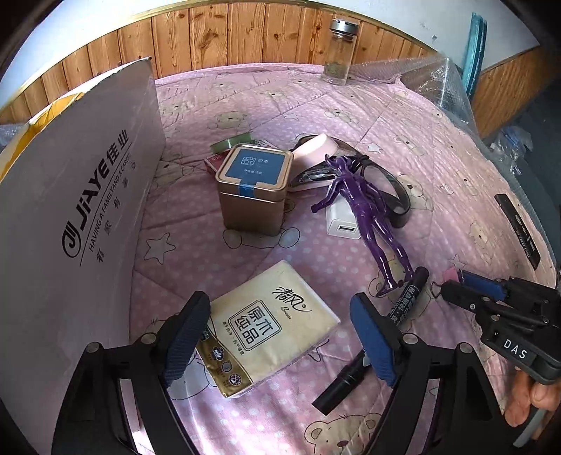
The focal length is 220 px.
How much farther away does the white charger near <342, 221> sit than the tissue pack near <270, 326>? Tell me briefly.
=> Close to 0.053 m.
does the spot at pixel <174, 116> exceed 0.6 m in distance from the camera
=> No
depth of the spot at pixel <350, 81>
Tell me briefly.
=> The camera is 0.461 m from the spot at pixel <350, 81>.
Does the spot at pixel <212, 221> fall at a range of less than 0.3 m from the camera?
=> Yes
